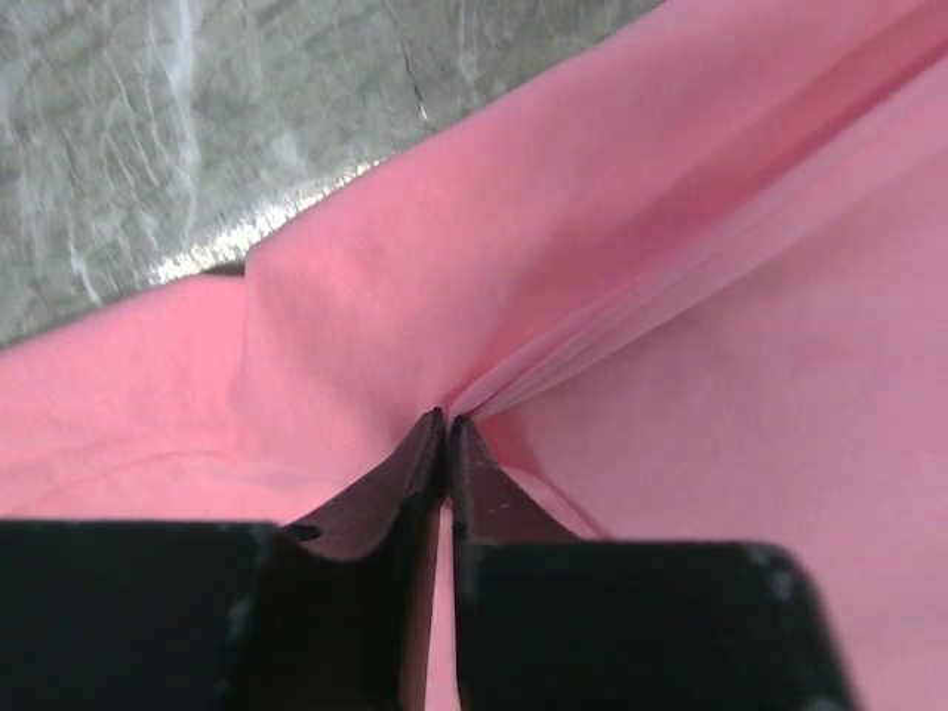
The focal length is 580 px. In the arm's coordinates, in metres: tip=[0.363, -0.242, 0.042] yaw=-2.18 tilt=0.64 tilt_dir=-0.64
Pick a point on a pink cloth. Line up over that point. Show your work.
Pink cloth: at (667, 265)
Going straight down, the gripper lands at: (450, 403)
Offset right in the picture ≈ 0.061 m
Offset up in the picture ≈ 0.040 m
Picture right, in the arm's axes = (cos(yaw), sin(yaw)) = (cos(-2.18), sin(-2.18)) = (-0.572, -0.820)
Picture up, in the arm's axes = (-sin(yaw), cos(yaw)) = (0.820, -0.572)
Move = offset right × picture right + offset up × picture up = 0.061 × (-0.572, -0.820) + 0.040 × (0.820, -0.572) = (-0.002, -0.073) m
Target = tip + move = (0.363, -0.242) + (-0.002, -0.073) = (0.361, -0.315) m
Distance to move = √((-0.002)² + (-0.073)²) = 0.073 m
Lined up already (within 0.02 m)? 0.073 ≥ 0.02, so no
